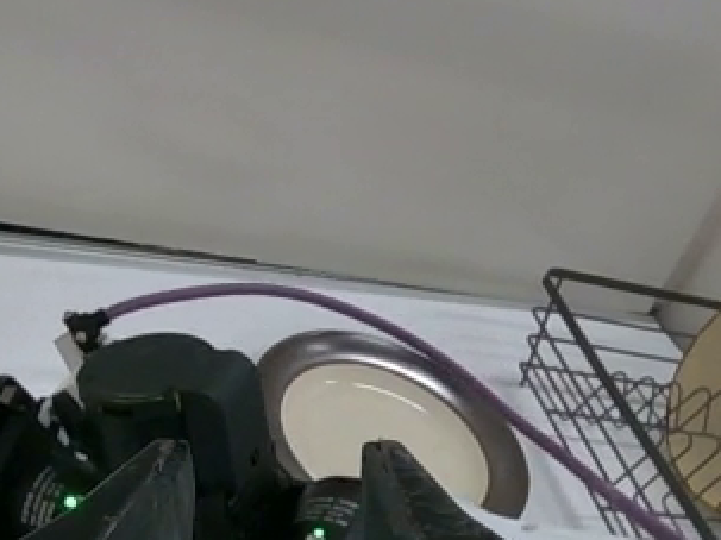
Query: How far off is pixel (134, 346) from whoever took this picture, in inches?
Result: Roughly 14.8 in.
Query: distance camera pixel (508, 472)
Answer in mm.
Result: It's about 702 mm away.
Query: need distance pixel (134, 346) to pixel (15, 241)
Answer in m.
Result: Approximately 0.411 m.
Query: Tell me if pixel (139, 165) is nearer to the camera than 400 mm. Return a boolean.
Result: False
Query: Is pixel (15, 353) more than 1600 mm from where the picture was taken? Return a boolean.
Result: False
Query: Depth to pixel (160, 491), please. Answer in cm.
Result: Roughly 12.0 cm.
